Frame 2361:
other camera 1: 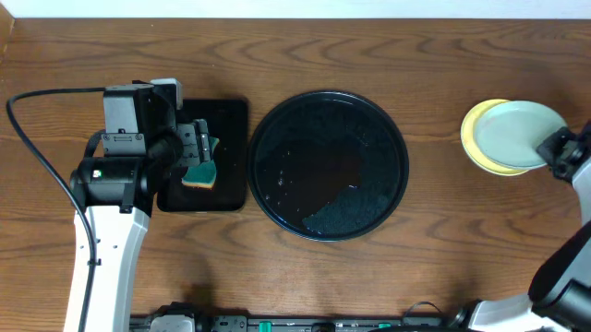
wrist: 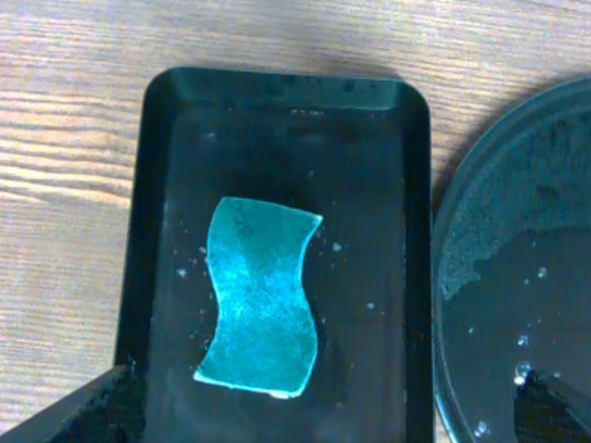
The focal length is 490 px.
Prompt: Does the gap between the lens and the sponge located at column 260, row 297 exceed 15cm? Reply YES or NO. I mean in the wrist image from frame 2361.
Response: YES

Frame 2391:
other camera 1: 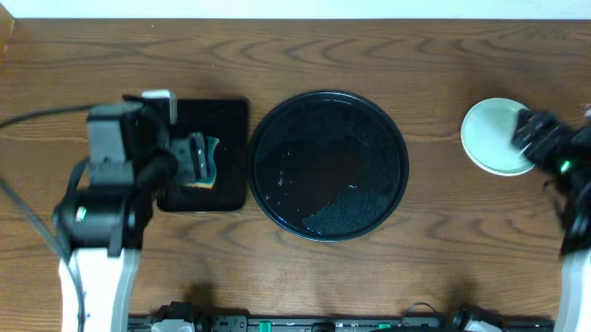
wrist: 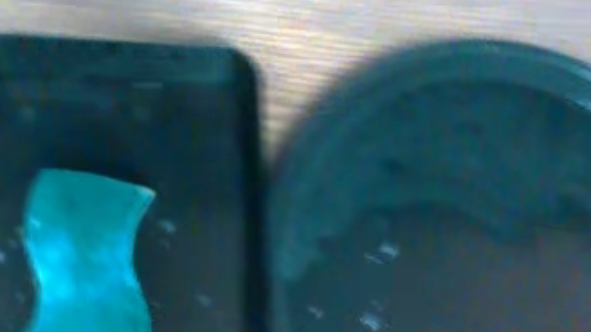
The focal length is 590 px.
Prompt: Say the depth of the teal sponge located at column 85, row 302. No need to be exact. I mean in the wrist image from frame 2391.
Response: 31cm

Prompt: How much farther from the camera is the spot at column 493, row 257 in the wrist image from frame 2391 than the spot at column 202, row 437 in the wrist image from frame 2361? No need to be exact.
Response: 11cm

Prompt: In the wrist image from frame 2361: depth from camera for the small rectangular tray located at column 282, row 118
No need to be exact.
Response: 35cm

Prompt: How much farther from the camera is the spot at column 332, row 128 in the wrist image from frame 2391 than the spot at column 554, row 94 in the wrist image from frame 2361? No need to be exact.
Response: 7cm

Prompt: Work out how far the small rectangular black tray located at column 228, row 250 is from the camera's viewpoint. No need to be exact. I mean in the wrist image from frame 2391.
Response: 37cm

